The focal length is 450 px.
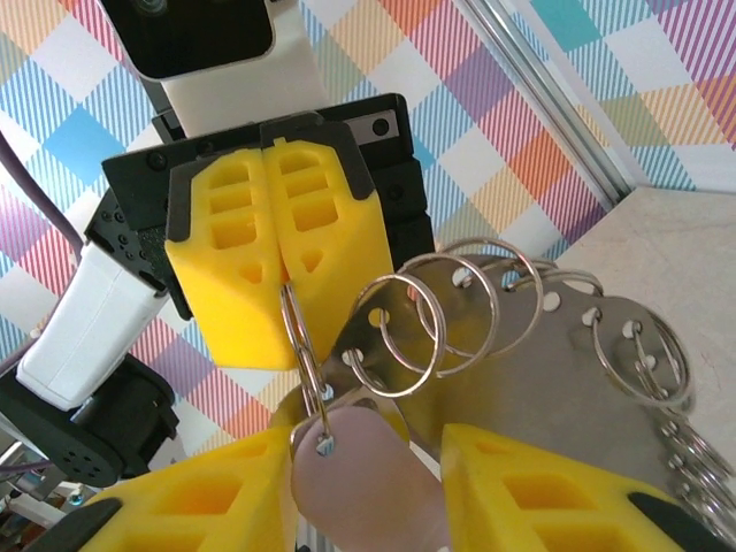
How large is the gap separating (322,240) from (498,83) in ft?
2.447

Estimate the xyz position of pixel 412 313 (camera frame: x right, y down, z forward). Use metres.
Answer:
(0.010, 0.007, 0.092)

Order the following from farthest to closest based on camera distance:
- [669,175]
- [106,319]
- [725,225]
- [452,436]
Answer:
[669,175], [725,225], [106,319], [452,436]

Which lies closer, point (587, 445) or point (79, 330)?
point (587, 445)

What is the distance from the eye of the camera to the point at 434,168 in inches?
29.81

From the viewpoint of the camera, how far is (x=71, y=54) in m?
0.655

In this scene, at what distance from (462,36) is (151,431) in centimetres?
69.8

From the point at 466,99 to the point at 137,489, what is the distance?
2.522 feet

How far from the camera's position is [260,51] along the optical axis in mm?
130

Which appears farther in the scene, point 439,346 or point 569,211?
point 569,211

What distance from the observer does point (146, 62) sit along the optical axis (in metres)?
0.125

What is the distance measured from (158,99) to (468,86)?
613 mm

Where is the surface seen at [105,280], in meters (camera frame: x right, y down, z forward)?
(-0.157, 0.001, 0.274)

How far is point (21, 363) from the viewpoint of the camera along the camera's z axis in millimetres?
342

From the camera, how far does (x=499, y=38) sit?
0.698m

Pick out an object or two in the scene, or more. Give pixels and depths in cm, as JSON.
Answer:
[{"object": "key", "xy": [366, 484], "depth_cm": 8.5}]

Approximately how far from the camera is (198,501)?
0.237 feet

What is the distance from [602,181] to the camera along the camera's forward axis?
780 millimetres
